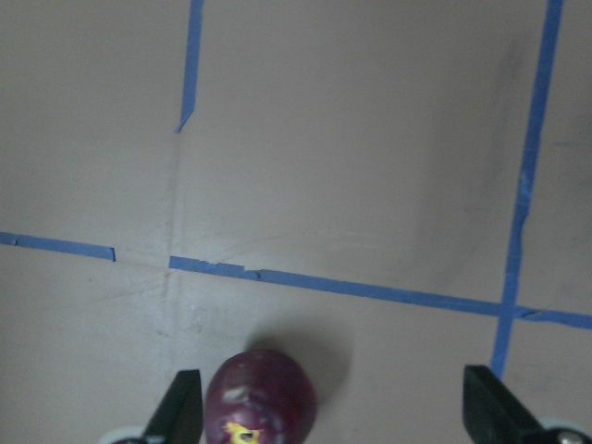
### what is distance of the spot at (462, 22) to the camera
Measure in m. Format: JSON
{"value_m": 0.286}

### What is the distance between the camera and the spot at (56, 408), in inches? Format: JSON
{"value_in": 14.4}

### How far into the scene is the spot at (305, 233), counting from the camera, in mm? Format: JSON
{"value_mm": 317}

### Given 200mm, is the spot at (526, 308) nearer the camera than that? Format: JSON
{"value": false}

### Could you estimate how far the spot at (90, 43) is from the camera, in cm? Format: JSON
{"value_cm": 32.4}

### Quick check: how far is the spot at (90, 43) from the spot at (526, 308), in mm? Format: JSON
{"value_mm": 373}

